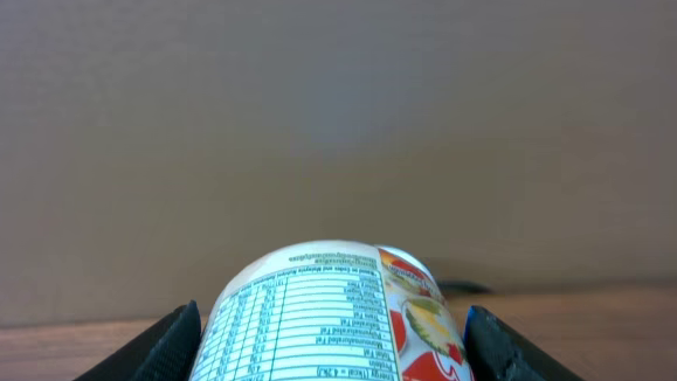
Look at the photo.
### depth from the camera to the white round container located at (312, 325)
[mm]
68 mm.

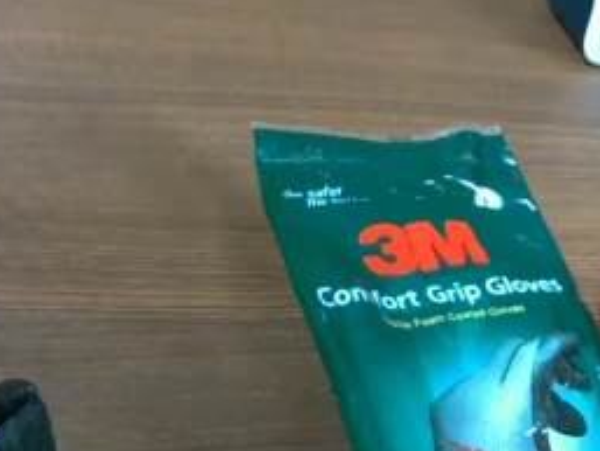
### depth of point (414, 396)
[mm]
279 mm.

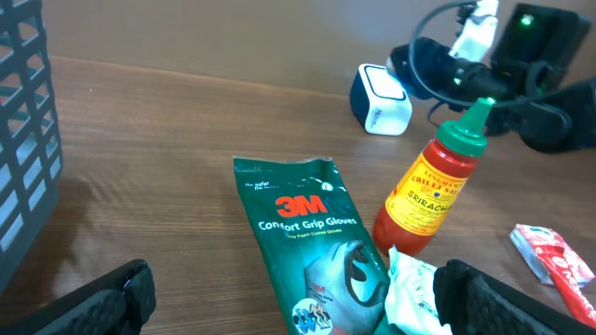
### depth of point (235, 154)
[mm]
417 mm.

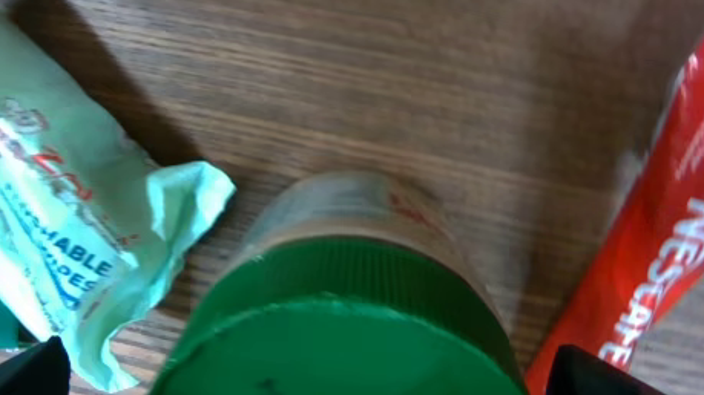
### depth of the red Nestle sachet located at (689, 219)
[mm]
116 mm.

